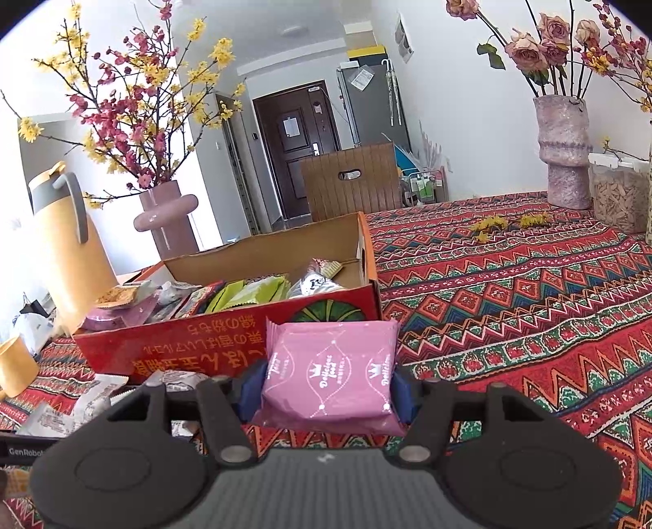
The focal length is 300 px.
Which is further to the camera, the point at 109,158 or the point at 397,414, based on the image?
the point at 109,158

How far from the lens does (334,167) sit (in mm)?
1173

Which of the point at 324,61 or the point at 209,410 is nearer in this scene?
the point at 209,410

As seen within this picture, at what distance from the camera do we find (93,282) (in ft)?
1.329

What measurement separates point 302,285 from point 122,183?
3.404 metres

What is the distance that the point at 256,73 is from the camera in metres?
3.653

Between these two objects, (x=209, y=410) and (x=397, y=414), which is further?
(x=397, y=414)

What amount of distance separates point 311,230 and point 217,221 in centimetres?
273.9

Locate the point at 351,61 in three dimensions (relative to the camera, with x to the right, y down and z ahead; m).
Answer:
(0.252, -2.357, 2.405)

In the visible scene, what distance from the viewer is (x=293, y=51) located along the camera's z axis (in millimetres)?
3360

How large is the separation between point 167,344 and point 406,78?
2765 millimetres

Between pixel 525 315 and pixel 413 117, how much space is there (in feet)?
8.776

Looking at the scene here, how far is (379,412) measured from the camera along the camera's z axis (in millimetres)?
105

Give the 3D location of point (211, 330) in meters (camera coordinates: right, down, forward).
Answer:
(-0.088, 0.028, 0.219)

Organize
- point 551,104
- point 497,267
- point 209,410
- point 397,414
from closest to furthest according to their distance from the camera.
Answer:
point 209,410, point 397,414, point 497,267, point 551,104

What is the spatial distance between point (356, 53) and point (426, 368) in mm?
3395

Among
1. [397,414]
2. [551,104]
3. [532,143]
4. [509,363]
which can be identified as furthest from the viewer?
[532,143]

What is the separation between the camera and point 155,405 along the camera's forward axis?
0.072 m

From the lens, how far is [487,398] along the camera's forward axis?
0.255 ft

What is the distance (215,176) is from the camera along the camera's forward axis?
2.869m

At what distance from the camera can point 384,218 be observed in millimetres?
629

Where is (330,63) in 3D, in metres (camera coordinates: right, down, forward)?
(0.061, -3.427, 3.548)

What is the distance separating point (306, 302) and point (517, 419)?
0.153 m
